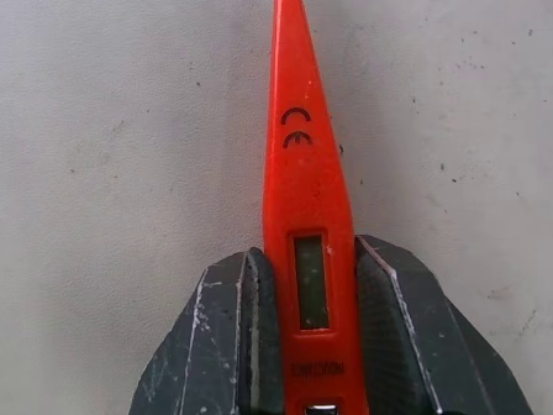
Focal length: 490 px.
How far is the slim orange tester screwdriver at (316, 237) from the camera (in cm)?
9.4
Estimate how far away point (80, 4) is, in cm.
11.0
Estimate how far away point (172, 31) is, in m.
0.106
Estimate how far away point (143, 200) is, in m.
0.103
